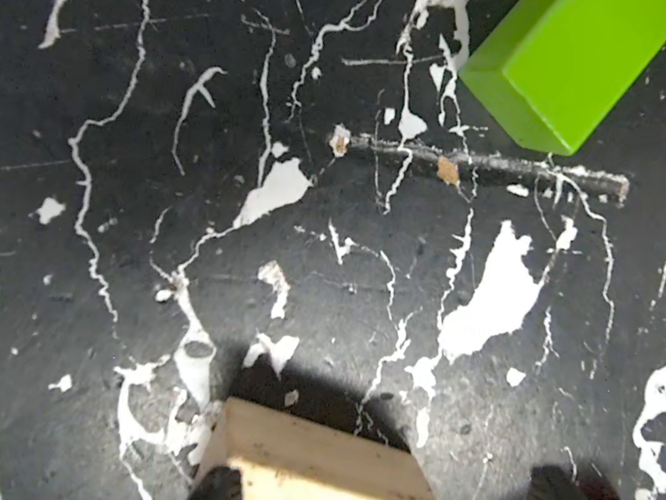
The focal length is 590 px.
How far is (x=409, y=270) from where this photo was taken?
172mm

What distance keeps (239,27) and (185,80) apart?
1.9cm

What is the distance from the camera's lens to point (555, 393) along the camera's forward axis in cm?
18.9

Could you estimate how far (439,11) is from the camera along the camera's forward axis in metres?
0.156

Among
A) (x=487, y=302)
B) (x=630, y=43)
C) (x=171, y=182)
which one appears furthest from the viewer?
(x=487, y=302)

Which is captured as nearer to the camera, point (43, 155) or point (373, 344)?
point (43, 155)

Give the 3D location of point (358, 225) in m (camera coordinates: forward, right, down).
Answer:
(0.166, 0.008, -0.007)

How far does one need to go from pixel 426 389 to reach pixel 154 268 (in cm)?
8.5

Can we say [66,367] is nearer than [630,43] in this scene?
No

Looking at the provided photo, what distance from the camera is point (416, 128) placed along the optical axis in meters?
0.163

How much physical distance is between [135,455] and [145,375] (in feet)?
0.069

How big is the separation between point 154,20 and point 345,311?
3.47 inches

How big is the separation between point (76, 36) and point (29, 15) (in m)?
0.011

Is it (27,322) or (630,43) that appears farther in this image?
(27,322)

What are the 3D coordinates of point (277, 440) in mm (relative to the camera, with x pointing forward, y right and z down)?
(158, -13, 44)

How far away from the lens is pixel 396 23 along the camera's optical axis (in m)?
0.155

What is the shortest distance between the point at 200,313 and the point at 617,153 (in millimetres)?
131

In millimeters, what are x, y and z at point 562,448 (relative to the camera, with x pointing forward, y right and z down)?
(194, 75, 60)

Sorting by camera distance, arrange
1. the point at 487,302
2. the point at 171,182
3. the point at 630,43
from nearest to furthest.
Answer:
the point at 630,43 → the point at 171,182 → the point at 487,302

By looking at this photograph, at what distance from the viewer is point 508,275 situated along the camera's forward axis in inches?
6.98

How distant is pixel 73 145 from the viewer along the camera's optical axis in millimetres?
150

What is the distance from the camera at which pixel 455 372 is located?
18.1 cm

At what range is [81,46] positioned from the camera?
145 mm
